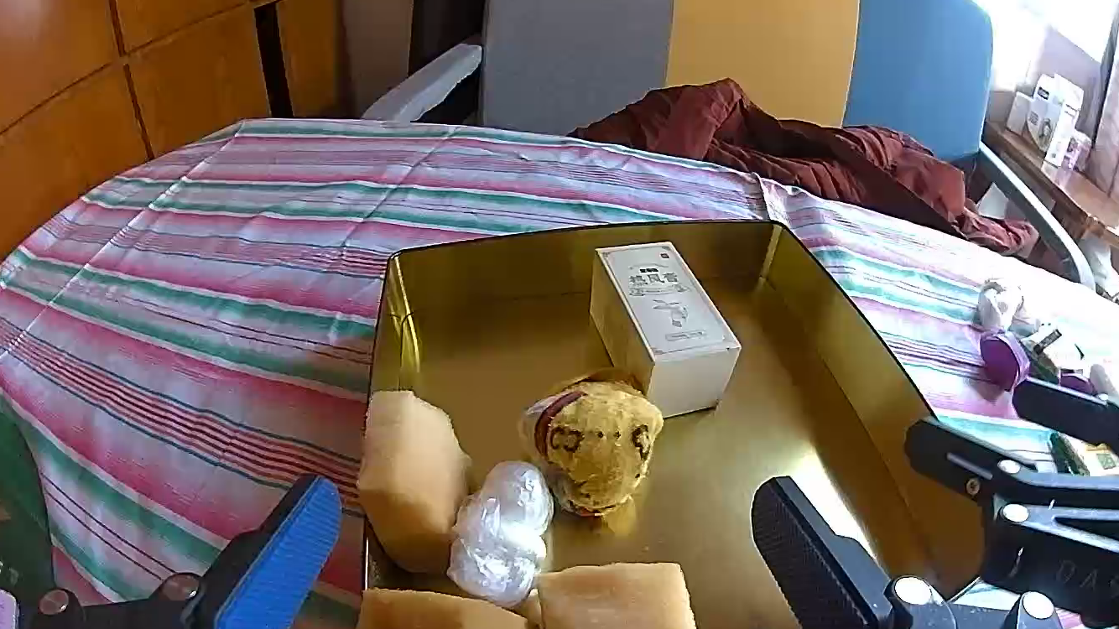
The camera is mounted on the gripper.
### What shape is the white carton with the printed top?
It is a rectangular block, longer than it is wide.

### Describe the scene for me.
A shiny gold tray sits on a striped cloth, holding a few items including a small carton, a soft toy and some pale foam-like chunks. Robot gripper fingers reach in from the lower edge. Behind the cloth there are wooden panels, a chair and a crumpled dark red fabric.

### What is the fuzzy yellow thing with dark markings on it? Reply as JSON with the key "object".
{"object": "plush toy"}

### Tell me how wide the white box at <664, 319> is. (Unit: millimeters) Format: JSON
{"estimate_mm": 65}

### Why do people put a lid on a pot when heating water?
To trap heat so it boils faster

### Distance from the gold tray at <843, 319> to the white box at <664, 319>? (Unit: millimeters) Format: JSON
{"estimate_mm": 124}

